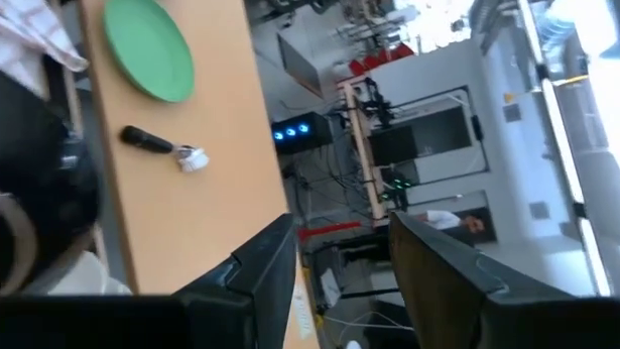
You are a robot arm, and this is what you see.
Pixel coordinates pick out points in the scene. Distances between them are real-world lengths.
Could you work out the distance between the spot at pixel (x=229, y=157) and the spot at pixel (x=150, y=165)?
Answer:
327 mm.
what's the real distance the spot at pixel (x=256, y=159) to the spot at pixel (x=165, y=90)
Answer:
462 mm.
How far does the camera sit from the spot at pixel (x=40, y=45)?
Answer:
485 mm.
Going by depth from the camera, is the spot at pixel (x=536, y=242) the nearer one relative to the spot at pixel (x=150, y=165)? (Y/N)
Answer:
N.
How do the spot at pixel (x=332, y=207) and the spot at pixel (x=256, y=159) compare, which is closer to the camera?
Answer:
The spot at pixel (x=256, y=159).
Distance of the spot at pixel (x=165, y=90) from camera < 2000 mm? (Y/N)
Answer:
Y.
